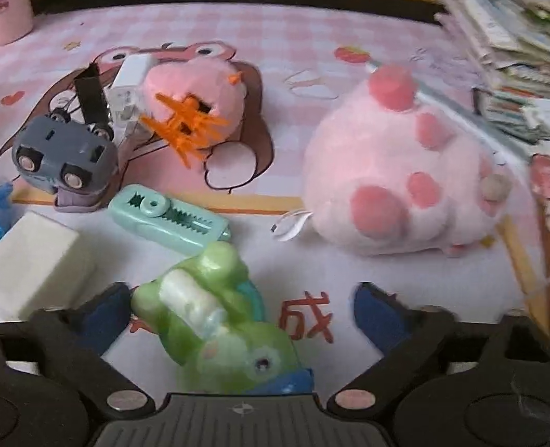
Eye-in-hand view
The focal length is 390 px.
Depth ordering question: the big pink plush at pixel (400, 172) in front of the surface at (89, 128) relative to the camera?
Yes.

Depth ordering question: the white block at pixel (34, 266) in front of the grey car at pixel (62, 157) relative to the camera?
Yes.

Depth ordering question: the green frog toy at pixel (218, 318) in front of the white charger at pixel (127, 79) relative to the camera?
Yes.

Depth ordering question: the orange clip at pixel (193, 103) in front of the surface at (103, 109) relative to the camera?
Yes.

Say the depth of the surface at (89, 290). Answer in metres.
0.184 metres.

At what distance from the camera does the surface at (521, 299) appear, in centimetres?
19.4 centimetres.

